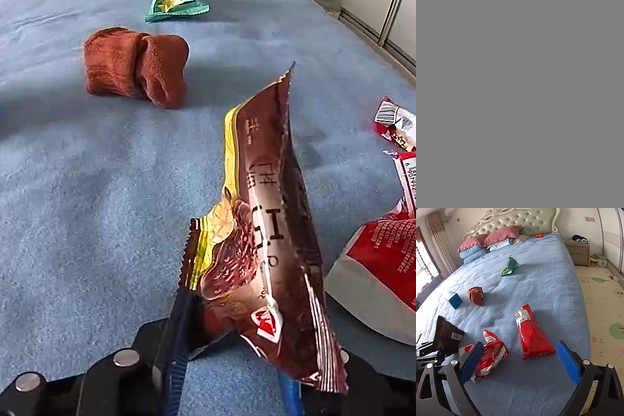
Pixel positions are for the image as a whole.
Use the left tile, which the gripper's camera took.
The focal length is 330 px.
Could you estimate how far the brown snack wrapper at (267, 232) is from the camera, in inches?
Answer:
Around 3.2 in.
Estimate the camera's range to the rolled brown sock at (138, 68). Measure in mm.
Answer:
Around 185 mm.
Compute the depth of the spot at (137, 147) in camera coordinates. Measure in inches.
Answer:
Around 7.1 in.
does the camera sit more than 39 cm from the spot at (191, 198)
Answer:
Nope.
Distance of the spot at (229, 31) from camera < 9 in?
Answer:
Nope.
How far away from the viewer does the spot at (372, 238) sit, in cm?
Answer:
Around 13.2 cm.
